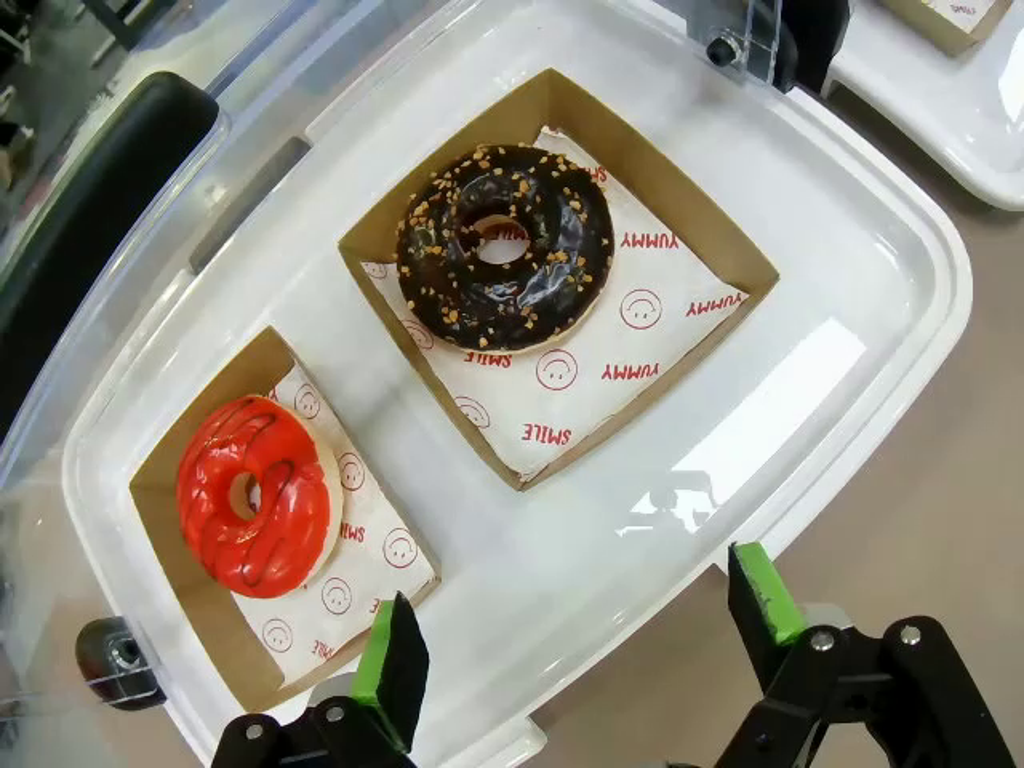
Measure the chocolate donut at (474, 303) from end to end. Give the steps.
True span ~ 9.0 cm
Opposite edges: (397, 248), (613, 248)
Span in the image = 613 - 397 = 216 px
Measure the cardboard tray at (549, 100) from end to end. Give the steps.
True span ~ 13.9 cm
Opposite edges: (424, 379), (673, 166)
Span in the image = sqrt((673 - 424)**2 + (379 - 166)**2) = 328 px
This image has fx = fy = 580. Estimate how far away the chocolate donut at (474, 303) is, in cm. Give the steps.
Distance from the camera = focal length * true span / span in the image = 580 * 9.0 / 216 = 24.2 cm
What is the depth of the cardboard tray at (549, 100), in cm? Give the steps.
Distance from the camera = focal length * true span / span in the image = 580 * 13.9 / 328 = 24.6 cm
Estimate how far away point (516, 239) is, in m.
0.24
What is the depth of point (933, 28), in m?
0.21
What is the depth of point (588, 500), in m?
0.24
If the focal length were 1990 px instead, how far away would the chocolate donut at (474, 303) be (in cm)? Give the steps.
Distance from the camera = focal length * true span / span in the image = 1990 * 9.0 / 216 = 82.9 cm
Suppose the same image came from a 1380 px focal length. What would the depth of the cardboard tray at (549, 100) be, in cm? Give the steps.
Distance from the camera = focal length * true span / span in the image = 1380 * 13.9 / 328 = 58.5 cm
